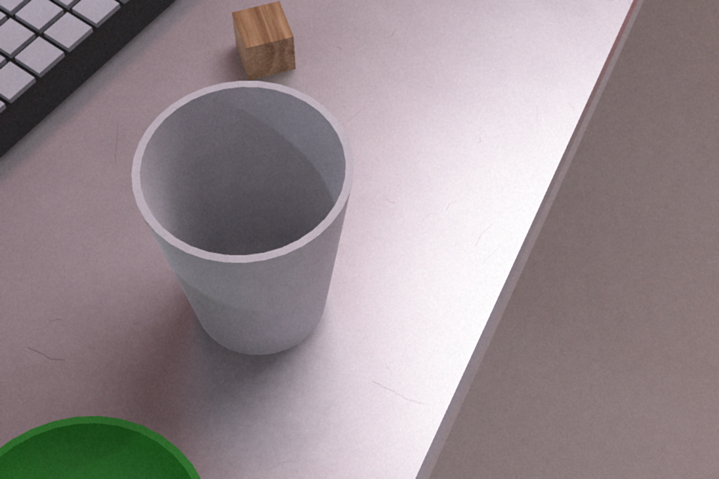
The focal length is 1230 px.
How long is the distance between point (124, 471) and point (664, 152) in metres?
1.361

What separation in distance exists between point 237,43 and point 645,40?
1.337 meters

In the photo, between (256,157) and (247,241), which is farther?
(247,241)

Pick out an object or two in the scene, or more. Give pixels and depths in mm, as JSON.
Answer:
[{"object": "cup", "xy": [246, 202], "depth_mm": 515}]

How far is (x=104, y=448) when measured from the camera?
1.557 ft

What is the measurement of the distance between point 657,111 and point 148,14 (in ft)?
4.173

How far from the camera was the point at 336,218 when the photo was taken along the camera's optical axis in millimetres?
436

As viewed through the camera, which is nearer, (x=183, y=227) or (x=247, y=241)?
(x=183, y=227)

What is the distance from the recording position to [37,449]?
0.470 m

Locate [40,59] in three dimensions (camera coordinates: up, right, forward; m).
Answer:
(0.084, -0.148, 0.572)

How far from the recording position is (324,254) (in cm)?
45.3

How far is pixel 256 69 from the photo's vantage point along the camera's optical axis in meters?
0.583

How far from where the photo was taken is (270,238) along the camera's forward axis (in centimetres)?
53.4

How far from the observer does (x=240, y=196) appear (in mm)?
511

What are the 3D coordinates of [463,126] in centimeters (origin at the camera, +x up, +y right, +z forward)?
(5.3, 4.9, 57.3)

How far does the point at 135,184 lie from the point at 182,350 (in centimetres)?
9.7

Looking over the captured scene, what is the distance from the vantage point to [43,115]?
572 millimetres

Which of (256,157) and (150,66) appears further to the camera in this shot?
(150,66)
